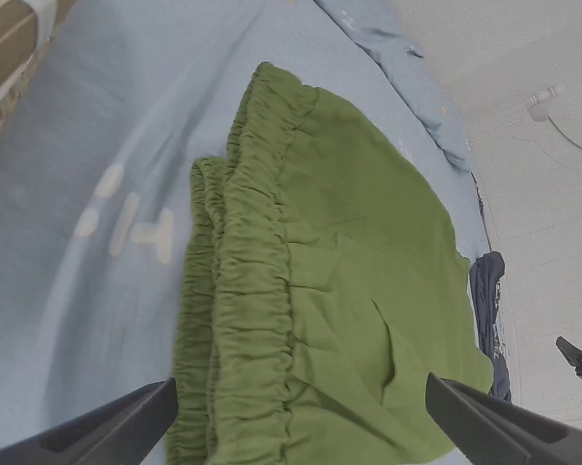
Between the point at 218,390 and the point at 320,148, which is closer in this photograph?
the point at 218,390

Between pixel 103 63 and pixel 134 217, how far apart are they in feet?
0.299

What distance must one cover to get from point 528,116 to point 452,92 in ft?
1.955

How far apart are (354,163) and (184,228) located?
0.351ft

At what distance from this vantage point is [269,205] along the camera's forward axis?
11.8 cm

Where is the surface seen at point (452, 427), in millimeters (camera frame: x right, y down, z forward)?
(53, 64, 68)

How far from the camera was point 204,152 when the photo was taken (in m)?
0.147

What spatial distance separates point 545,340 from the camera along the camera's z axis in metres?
0.636

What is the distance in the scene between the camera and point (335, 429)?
0.100m

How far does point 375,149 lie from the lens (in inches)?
6.63

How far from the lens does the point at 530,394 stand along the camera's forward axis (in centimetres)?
59.8

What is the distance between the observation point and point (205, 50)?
0.547ft

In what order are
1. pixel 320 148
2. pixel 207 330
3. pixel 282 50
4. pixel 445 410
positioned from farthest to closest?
pixel 282 50 > pixel 320 148 > pixel 207 330 > pixel 445 410

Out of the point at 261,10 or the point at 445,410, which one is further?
the point at 261,10

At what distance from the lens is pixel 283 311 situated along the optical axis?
10.4 cm

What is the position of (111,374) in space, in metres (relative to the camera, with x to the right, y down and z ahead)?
(-0.068, 0.052, 0.084)

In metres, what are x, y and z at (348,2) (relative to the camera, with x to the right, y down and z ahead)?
(0.104, -0.440, 0.425)

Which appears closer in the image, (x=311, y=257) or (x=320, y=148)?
(x=311, y=257)

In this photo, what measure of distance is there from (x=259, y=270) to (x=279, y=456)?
0.233 ft

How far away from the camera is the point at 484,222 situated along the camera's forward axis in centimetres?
92.4

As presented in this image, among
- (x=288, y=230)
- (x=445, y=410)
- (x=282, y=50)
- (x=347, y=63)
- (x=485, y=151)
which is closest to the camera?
(x=445, y=410)

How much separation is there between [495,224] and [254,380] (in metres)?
1.182

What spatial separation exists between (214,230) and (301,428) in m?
0.090
